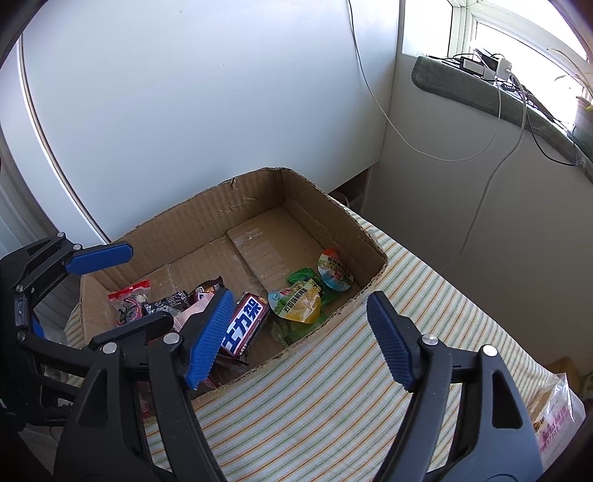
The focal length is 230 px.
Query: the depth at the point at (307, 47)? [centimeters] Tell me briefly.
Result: The point at (307, 47) appears at a camera distance of 24.2 cm.
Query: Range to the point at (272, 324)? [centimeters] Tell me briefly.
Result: From where the picture was taken, the point at (272, 324) is about 19.0 cm away.
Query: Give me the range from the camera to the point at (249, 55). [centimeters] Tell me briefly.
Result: The point at (249, 55) has a depth from the camera of 20.5 cm.
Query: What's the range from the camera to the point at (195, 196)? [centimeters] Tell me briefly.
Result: The range from the camera to the point at (195, 196) is 21.8 cm.
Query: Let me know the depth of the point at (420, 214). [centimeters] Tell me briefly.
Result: The point at (420, 214) lies at roughly 55.6 cm from the camera.
